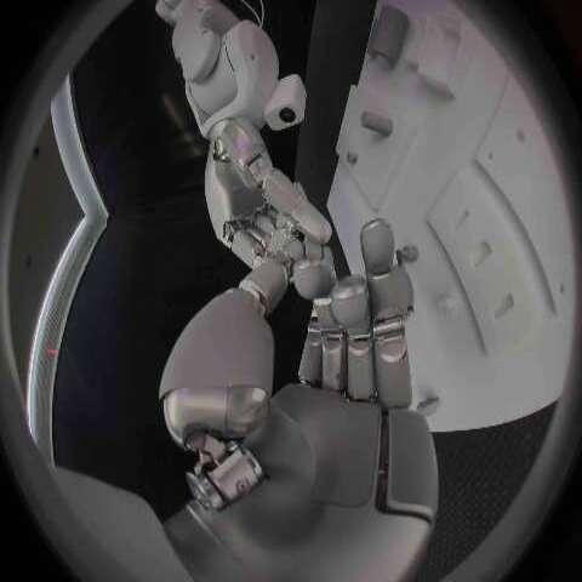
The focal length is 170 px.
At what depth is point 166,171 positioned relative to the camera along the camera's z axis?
3.661ft

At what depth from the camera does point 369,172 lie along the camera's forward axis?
0.19 m

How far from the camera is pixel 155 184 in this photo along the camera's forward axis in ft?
3.70

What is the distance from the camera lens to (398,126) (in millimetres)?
123

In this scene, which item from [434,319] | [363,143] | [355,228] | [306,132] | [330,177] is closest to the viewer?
[434,319]

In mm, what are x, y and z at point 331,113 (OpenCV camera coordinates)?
(81, -308, 275)

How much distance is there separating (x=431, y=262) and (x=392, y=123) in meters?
0.13

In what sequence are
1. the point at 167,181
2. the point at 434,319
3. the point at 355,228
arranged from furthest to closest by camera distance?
the point at 167,181 → the point at 355,228 → the point at 434,319

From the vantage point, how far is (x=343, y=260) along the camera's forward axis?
0.32 meters

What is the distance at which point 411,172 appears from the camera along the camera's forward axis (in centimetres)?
13.3

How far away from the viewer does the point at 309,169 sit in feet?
1.55

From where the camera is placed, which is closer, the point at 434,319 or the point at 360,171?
the point at 434,319

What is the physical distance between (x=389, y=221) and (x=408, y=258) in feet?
0.19

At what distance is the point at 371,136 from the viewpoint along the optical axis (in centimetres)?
16.6

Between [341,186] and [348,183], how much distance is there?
0.03m

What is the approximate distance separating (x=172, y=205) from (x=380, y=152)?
1.60 meters

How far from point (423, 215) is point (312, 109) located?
0.44 meters

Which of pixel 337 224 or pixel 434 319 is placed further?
pixel 337 224

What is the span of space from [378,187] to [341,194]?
126 millimetres

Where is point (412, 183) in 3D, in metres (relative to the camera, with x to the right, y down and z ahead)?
(0.126, -0.091, 0.135)

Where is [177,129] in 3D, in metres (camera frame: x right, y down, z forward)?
(-0.909, -1.004, 0.851)

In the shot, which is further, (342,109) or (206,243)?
(206,243)

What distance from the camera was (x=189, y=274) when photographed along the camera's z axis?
81.6 cm
